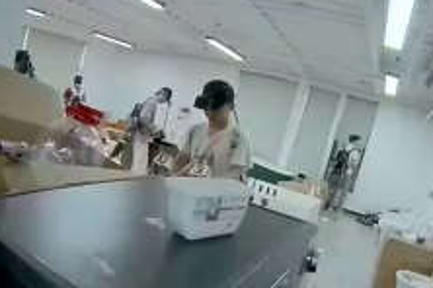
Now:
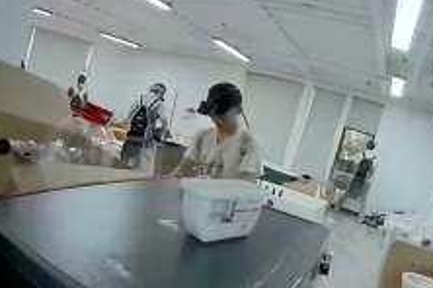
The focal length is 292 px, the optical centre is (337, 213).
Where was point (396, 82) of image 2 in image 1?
[390, 80]
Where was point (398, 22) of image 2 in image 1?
[391, 20]
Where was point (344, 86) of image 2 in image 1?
[338, 85]
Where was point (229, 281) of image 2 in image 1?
[212, 277]
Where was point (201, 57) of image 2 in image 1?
[195, 56]
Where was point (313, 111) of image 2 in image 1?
[307, 110]
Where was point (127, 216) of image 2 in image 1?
[116, 215]
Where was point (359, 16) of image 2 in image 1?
[352, 15]
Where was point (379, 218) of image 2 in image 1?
[374, 217]
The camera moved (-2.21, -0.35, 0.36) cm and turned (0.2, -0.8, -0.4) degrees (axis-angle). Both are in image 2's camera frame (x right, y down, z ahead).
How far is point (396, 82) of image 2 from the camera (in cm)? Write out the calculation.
Same point in image 1: (390, 80)
Lens distortion: too large to triangulate
Depth ≈ 405.8 cm
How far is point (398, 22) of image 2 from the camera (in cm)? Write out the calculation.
Same point in image 1: (391, 20)
Lens distortion: too large to triangulate
Depth ≈ 217.0 cm
